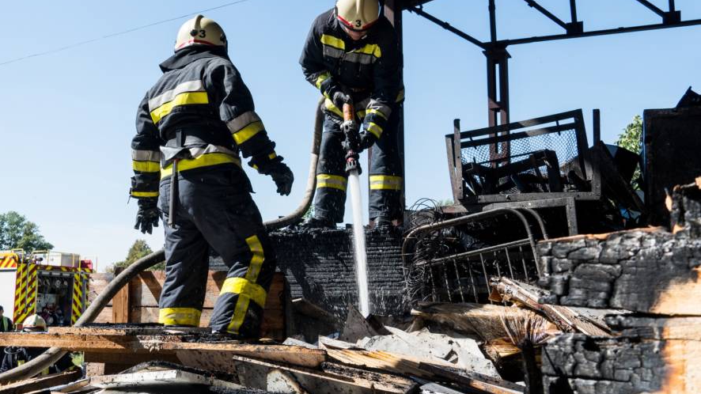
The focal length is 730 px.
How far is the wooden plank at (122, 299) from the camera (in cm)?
531.2
